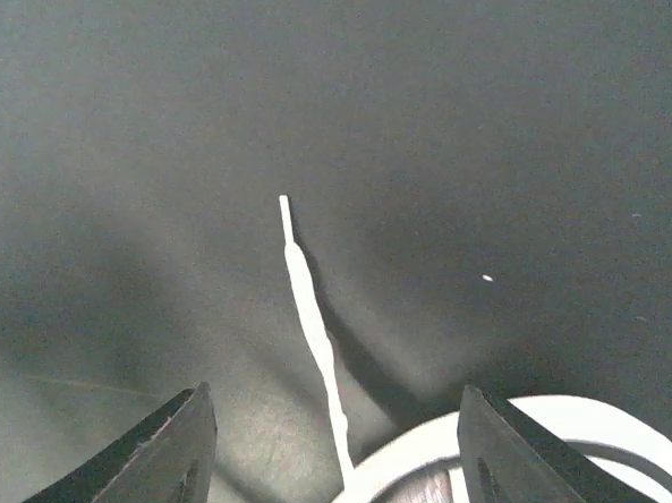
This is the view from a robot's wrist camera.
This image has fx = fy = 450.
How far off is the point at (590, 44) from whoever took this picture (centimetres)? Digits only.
14.4
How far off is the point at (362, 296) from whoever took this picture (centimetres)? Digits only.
15.7
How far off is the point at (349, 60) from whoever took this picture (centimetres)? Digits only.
15.8
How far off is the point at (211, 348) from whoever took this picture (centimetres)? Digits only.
16.7
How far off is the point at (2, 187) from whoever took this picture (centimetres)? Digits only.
18.6
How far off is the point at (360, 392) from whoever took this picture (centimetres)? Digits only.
15.6
